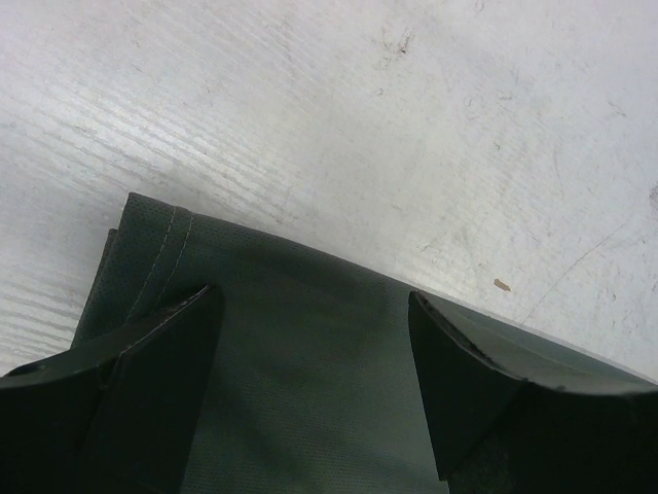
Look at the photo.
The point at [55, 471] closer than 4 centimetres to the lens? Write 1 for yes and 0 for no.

0

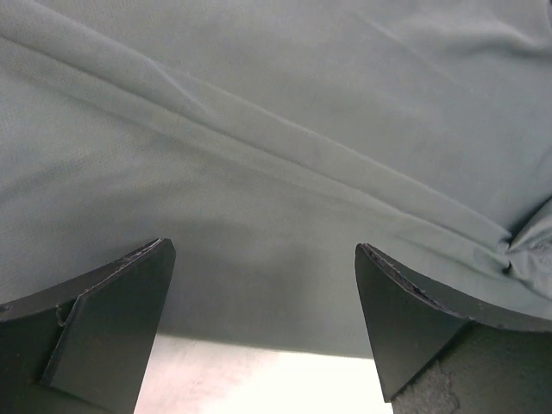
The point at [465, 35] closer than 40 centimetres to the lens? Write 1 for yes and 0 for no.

1

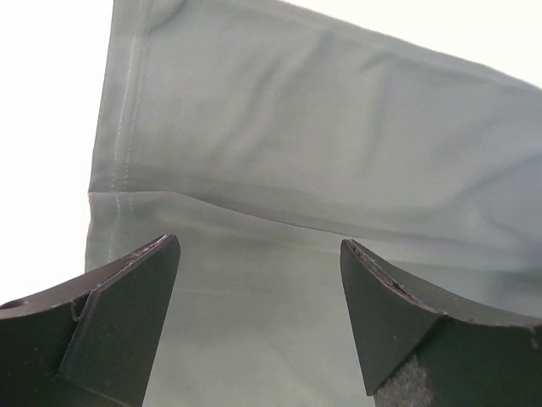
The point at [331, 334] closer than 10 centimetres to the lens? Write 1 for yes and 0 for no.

0

